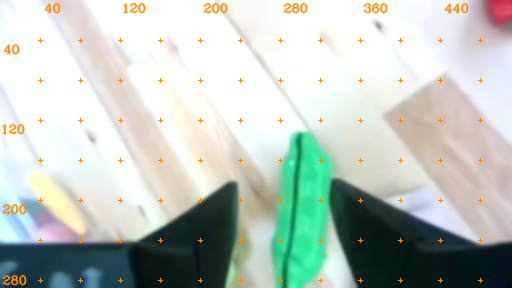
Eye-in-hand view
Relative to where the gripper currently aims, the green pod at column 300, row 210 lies 13 mm right and 28 mm down.
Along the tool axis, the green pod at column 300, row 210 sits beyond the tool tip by 29 mm.
